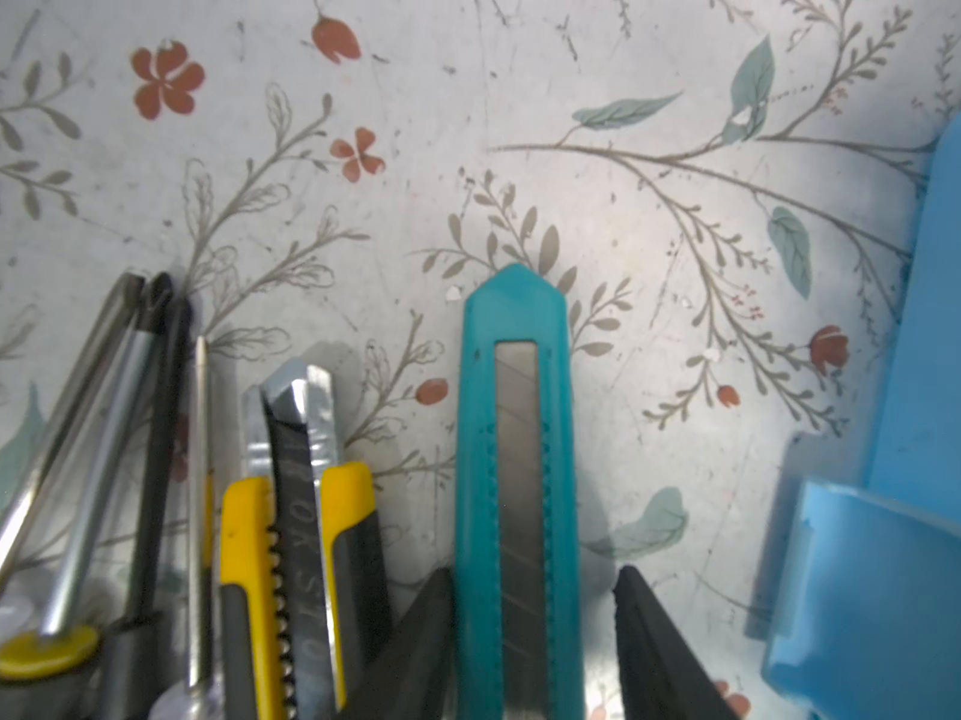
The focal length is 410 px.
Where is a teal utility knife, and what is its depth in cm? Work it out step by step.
Position in the image: (515, 566)
Edge pixels: (456, 494), (574, 491)
Span in the image = √((574 - 456)² + (494 - 491)²) = 118 px
Physical span ≈ 2.5 cm
Depth = focal length · physical span / span in the image = 410 · 2.5 / 118 = 8.7 cm
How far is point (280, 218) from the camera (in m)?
0.096
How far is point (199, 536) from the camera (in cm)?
9.1
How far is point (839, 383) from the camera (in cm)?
10.8
